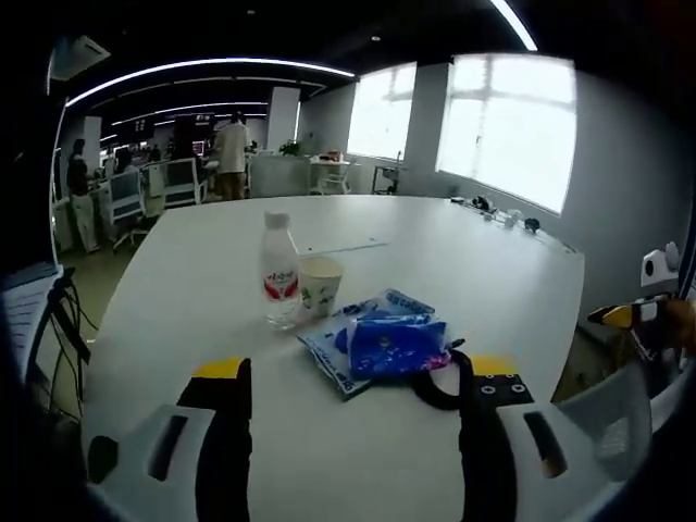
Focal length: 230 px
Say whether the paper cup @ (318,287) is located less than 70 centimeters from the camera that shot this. yes
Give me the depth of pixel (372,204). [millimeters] 1085 millimeters
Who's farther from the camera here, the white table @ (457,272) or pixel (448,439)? the white table @ (457,272)
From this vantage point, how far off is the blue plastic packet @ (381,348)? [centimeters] 28.4 centimeters
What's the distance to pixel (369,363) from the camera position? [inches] 10.4 inches
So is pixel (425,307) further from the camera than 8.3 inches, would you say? yes
